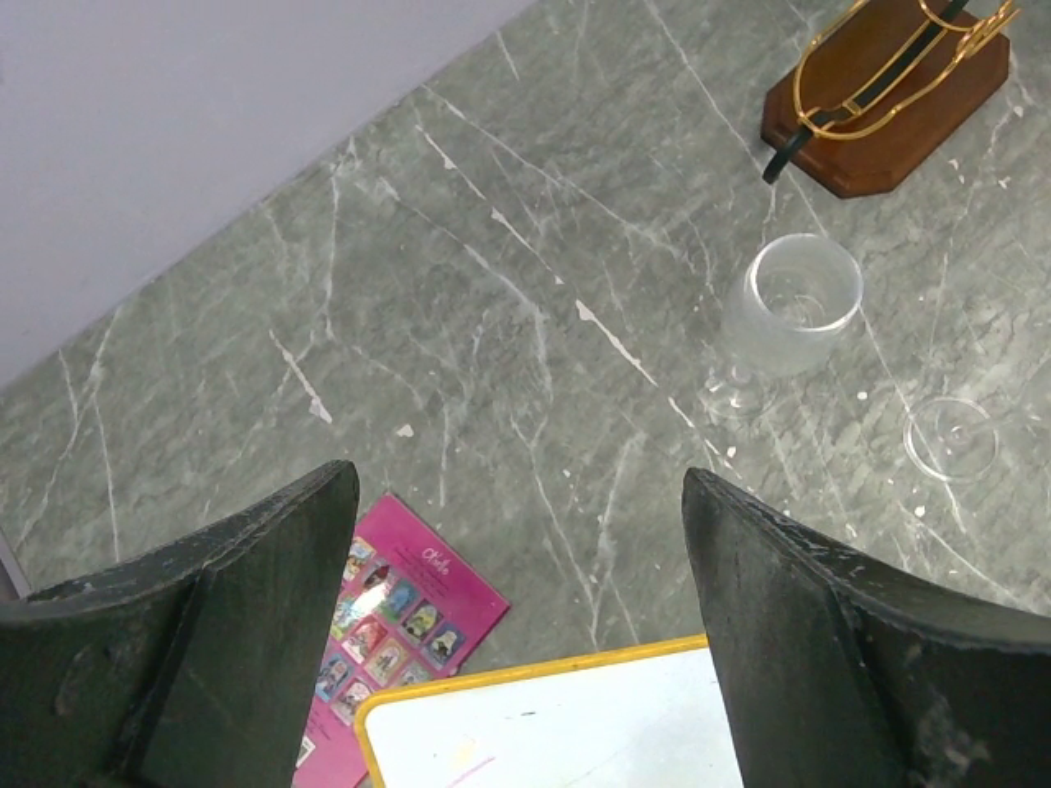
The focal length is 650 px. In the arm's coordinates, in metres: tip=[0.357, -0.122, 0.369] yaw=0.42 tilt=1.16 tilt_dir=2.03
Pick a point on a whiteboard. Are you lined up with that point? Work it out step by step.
Whiteboard: at (633, 723)
Spot straight below the gripper: (574, 555)
Offset right in the picture ≈ 0.034 m
Offset up in the picture ≈ -0.096 m
Picture right, in the arm's axes = (cos(yaw), sin(yaw)) = (cos(0.42), sin(0.42)) = (0.913, 0.408)
Picture up, in the arm's axes = (-sin(yaw), cos(yaw)) = (-0.408, 0.913)
Move = offset right × picture right + offset up × picture up = 0.034 × (0.913, 0.408) + (-0.096) × (-0.408, 0.913) = (0.070, -0.074) m
New position = tip + move = (0.357, -0.122) + (0.070, -0.074) = (0.427, -0.196) m
Distance to move = √(0.070² + (-0.074)²) = 0.102 m
Lined up (within 0.02 m)? 0.102 ≥ 0.02, so no
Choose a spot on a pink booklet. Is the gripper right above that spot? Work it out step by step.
Pink booklet: at (414, 608)
Spot straight below the gripper: (574, 555)
Offset right in the picture ≈ -0.121 m
Offset up in the picture ≈ -0.039 m
Picture right, in the arm's axes = (cos(yaw), sin(yaw)) = (cos(0.42), sin(0.42)) = (0.913, 0.408)
Picture up, in the arm's axes = (-sin(yaw), cos(yaw)) = (-0.408, 0.913)
Move = offset right × picture right + offset up × picture up = -0.121 × (0.913, 0.408) + (-0.039) × (-0.408, 0.913) = (-0.095, -0.085) m
New position = tip + move = (0.357, -0.122) + (-0.095, -0.085) = (0.262, -0.207) m
Distance to move = √((-0.095)² + (-0.085)²) = 0.127 m
Lined up (within 0.02 m)? 0.127 ≥ 0.02, so no
